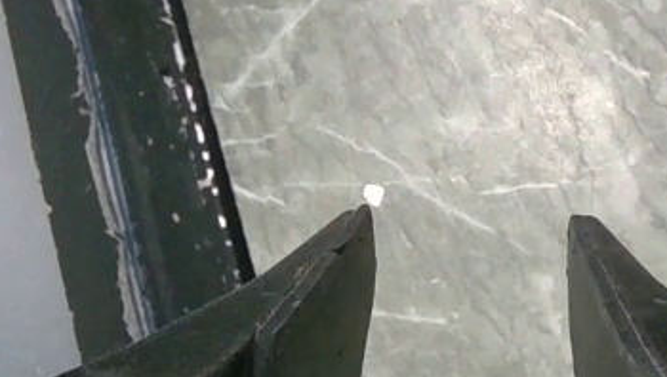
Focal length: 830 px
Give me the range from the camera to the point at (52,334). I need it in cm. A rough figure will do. 46 centimeters
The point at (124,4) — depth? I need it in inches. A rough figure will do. 17 inches
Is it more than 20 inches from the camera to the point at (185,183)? no
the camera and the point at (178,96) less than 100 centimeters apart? yes
